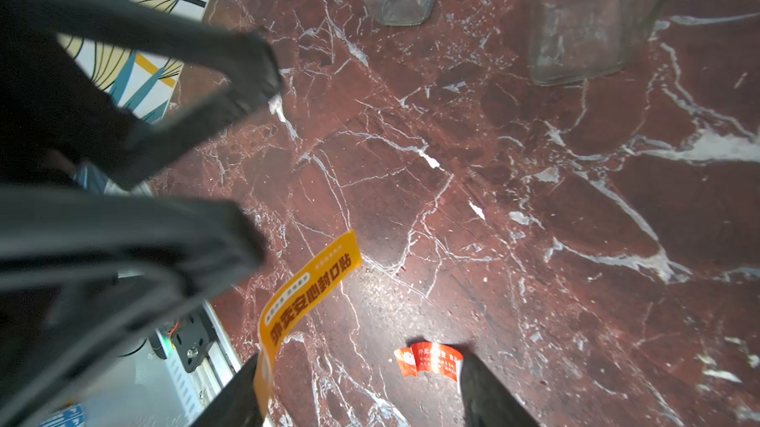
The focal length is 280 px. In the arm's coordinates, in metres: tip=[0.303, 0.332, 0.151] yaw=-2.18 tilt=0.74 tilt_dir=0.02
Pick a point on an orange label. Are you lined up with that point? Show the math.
Orange label: at (427, 356)
Where the gripper would land, going straight down: (448, 298)
Gap right in the image ~ -0.018 m
Gap up in the image ~ -0.043 m
Image right, in the arm's axes = (cos(yaw), sin(yaw)) = (cos(-2.18), sin(-2.18)) = (-0.572, -0.820)
Image up, in the arm's axes = (-sin(yaw), cos(yaw)) = (0.820, -0.572)
Move = gap right * image right + gap up * image up = -0.018 * (-0.572, -0.820) + (-0.043) * (0.820, -0.572) = (-0.025, 0.039) m
Goal = tip + move = (0.303, 0.332) + (-0.025, 0.039) = (0.278, 0.371) m
Length of the move = sqrt((-0.025)**2 + 0.039**2) = 0.046 m
Lined up (within 0.02 m)? 0.046 >= 0.02, so no
